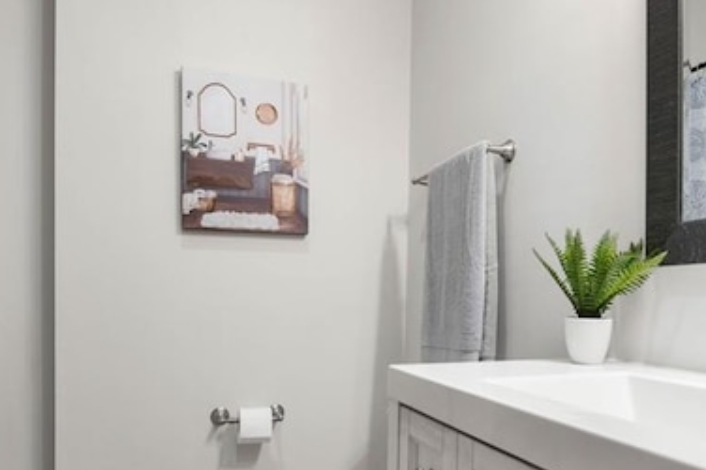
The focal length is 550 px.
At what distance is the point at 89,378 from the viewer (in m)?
1.77

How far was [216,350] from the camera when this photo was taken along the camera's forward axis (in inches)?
74.3

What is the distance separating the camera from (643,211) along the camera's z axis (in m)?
1.07

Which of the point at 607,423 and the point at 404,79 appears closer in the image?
the point at 607,423

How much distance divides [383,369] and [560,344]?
3.01ft

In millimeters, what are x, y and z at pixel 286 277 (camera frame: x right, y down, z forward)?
(-228, 154, 1970)

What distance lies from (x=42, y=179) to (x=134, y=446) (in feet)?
2.97

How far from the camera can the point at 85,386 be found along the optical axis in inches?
69.6

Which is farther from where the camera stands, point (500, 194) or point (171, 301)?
point (171, 301)

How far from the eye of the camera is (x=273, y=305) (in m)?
1.95

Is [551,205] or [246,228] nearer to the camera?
[551,205]

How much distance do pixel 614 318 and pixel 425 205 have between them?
39.1 inches

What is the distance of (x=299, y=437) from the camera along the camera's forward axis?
1.94m

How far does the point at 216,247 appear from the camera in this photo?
1.91 meters

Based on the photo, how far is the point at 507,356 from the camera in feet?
4.76

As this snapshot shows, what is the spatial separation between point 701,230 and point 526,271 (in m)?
0.52

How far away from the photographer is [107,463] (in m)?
1.76

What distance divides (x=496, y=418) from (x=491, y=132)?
3.65ft

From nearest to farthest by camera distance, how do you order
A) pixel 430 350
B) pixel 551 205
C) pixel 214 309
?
pixel 551 205 → pixel 430 350 → pixel 214 309

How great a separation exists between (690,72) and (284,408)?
1.56 m

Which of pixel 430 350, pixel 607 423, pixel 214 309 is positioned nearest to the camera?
pixel 607 423

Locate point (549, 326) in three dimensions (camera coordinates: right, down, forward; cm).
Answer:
(48, 22, 129)

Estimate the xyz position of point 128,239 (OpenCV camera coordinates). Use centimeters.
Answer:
(-71, 2, 183)
